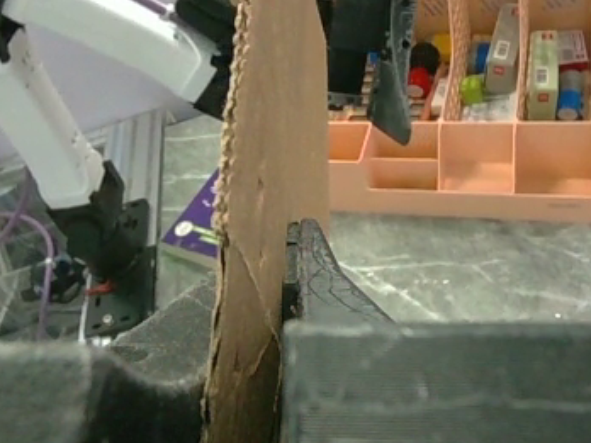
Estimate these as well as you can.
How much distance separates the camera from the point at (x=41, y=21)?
From the viewpoint of this photo, the point at (x=41, y=21) is 53.2 cm away.
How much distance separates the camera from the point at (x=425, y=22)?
From the viewpoint of this photo, the point at (x=425, y=22) is 91.6 cm away.
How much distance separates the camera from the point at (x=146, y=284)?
From the viewpoint of this photo, the point at (x=146, y=284) is 81.4 cm away.
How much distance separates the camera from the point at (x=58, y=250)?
From the viewpoint of this photo, the point at (x=58, y=250) is 91.3 cm away.
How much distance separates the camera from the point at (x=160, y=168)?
From the viewpoint of this photo, the point at (x=160, y=168) is 95.6 cm away.
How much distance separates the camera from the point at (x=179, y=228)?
From the viewpoint of this photo, the point at (x=179, y=228) is 84.4 cm away.
